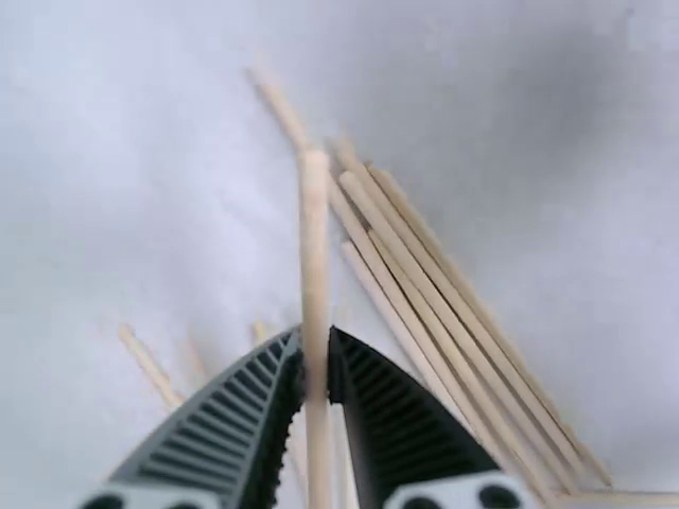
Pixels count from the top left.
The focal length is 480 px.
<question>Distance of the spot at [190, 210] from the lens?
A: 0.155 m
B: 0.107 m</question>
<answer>A</answer>
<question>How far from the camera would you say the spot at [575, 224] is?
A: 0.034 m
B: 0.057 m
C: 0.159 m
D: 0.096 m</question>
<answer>C</answer>
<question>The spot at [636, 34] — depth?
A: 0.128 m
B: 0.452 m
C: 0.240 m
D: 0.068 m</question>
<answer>A</answer>
